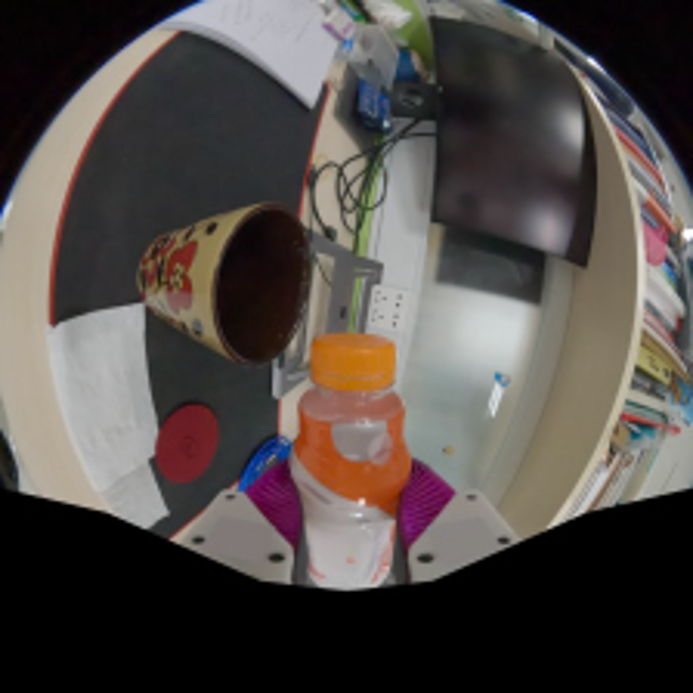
[request] Depth-wise, the point at column 255, row 335 or the point at column 187, row 279: which comes first?
[reply] The point at column 187, row 279, I think.
[request] Find the depth of the point at column 465, row 273. Report lengths in centimeters.
[reply] About 47.8 cm from the camera.
[request] How far is the point at column 351, row 542 from where the picture was taken? Report lengths in centimeters.
[reply] Its depth is about 10.1 cm.
